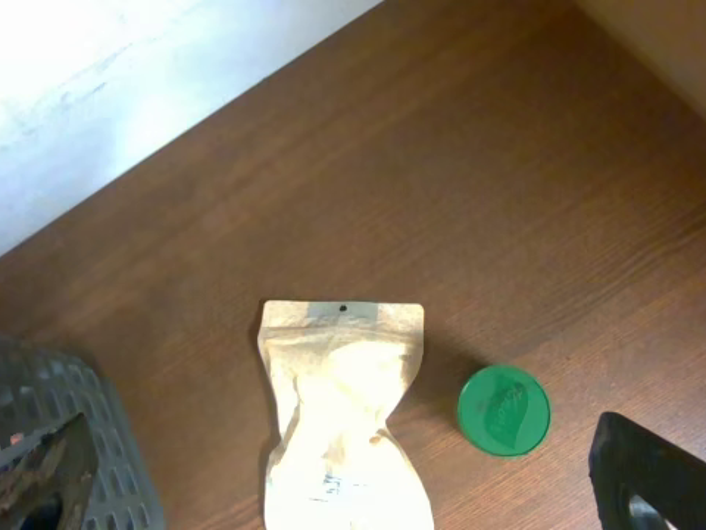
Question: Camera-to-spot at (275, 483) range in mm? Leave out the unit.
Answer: 418

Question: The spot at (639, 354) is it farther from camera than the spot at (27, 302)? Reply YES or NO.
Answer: NO

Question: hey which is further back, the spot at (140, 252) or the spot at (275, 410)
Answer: spot at (140, 252)

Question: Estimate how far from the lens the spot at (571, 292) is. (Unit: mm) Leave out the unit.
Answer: 444

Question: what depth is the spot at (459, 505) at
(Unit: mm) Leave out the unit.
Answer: 411

